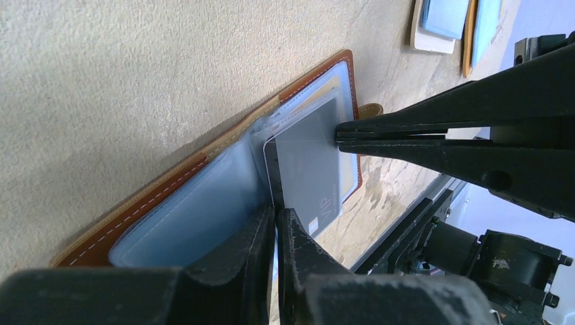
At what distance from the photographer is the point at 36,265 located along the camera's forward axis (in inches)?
3.37

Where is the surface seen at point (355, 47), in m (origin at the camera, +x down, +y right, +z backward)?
(-0.068, 0.036, -0.166)

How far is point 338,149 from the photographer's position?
17.2 cm

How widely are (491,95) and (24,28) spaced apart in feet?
0.445

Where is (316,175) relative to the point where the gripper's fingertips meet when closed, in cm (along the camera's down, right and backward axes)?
(-1.9, 2.1, -1.4)

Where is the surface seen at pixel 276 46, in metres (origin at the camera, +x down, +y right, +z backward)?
(-0.051, -0.007, -0.124)

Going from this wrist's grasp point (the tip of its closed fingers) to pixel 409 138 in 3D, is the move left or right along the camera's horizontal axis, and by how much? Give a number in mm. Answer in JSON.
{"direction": "right", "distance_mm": 62}

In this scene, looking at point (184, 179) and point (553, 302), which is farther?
point (553, 302)

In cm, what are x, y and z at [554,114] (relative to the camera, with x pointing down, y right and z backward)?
(-1.5, 7.8, -8.6)

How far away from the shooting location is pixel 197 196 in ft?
0.371

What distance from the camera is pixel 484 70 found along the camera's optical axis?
407mm

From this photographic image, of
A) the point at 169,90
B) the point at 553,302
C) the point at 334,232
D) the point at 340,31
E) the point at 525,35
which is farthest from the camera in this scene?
the point at 525,35

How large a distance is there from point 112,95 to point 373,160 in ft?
0.627

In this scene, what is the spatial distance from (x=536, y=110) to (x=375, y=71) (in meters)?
0.113

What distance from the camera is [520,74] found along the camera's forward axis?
0.092 meters

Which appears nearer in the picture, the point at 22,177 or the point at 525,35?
the point at 22,177

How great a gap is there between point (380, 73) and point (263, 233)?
144mm

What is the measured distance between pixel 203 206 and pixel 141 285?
86mm

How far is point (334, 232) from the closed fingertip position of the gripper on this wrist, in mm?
92

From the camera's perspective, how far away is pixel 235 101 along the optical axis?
0.118 meters

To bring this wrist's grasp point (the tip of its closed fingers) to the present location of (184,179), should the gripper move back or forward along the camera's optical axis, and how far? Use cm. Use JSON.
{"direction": "back", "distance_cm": 3.8}

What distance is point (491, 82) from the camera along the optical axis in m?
0.099

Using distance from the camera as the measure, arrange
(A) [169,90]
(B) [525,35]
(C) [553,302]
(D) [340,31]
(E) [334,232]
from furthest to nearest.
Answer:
(B) [525,35] > (C) [553,302] > (E) [334,232] > (D) [340,31] > (A) [169,90]

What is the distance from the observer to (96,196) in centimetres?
9.1

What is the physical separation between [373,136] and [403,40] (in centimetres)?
10.6

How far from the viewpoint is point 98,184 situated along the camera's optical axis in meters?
0.091
